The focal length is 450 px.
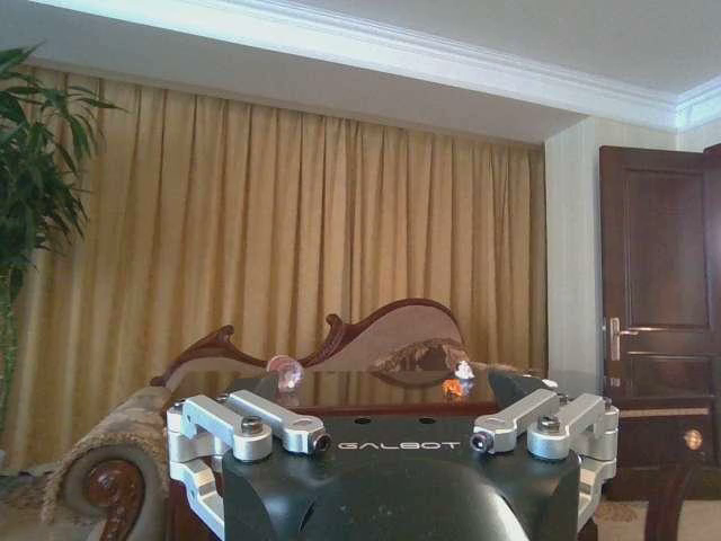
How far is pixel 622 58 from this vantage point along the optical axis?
252.6 centimetres

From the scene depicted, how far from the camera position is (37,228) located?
1999 millimetres

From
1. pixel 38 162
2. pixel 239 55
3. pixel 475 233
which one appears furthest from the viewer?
pixel 475 233

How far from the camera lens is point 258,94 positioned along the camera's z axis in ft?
8.862

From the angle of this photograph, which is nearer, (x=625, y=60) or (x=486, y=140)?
(x=625, y=60)

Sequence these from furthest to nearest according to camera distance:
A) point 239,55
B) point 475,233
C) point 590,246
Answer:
1. point 475,233
2. point 590,246
3. point 239,55

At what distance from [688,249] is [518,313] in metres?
1.194

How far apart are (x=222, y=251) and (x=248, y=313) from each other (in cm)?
42.3

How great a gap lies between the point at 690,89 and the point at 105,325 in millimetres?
3901

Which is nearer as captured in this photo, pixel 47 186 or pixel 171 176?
pixel 47 186

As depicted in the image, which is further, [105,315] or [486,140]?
[486,140]

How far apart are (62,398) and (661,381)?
3.346m

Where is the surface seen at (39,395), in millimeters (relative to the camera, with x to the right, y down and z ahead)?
(-1774, 655, 2427)

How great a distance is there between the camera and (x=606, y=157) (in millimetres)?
2594

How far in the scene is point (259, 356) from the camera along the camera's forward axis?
9.017 ft

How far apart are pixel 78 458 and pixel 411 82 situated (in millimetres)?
2269

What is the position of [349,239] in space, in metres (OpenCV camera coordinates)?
(-0.086, -0.253, 3.069)

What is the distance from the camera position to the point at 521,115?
2.812 m

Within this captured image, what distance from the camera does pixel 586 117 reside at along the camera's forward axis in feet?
9.076

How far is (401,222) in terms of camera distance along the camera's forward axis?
3.202m

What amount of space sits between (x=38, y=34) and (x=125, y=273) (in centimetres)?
126.2

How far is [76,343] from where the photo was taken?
2.490 m

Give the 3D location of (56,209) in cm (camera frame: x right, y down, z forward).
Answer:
(-149.8, -32.9, 216.3)
